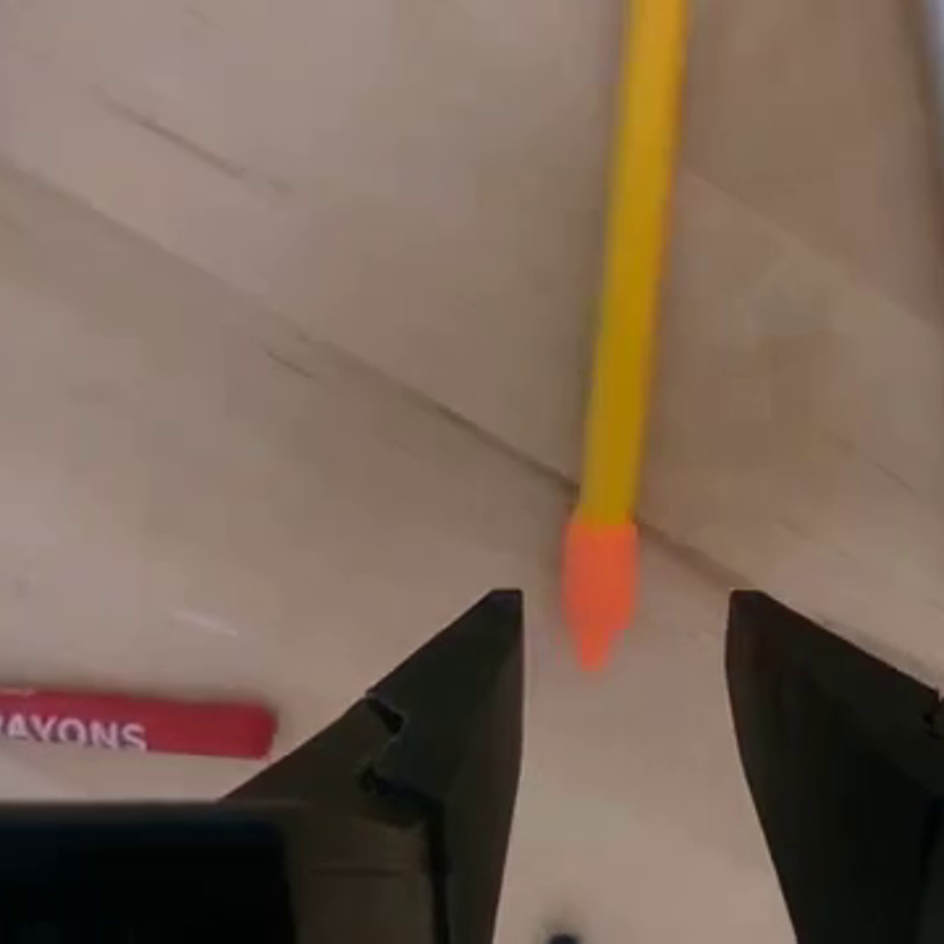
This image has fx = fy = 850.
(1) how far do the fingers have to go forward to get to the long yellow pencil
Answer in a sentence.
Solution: Along the tool axis, the long yellow pencil sits beyond the tool tip by 20mm.
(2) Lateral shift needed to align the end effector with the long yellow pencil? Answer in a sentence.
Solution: Measured left/right from the fingertips, the long yellow pencil sits 4mm left.
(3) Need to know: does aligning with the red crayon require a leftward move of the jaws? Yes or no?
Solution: Yes
